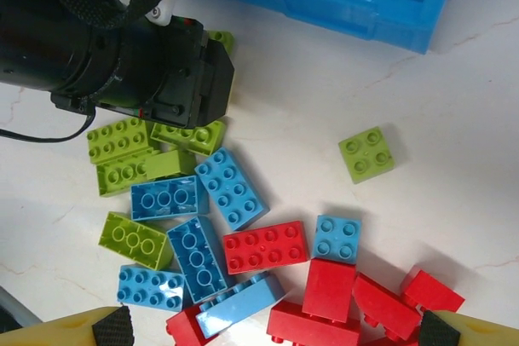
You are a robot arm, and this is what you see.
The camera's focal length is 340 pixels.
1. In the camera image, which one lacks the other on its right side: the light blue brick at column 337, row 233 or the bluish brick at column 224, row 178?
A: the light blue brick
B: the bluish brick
A: the light blue brick
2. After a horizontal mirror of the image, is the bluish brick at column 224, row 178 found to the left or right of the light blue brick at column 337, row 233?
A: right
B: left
A: right
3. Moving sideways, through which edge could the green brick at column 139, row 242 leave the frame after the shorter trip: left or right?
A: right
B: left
B: left
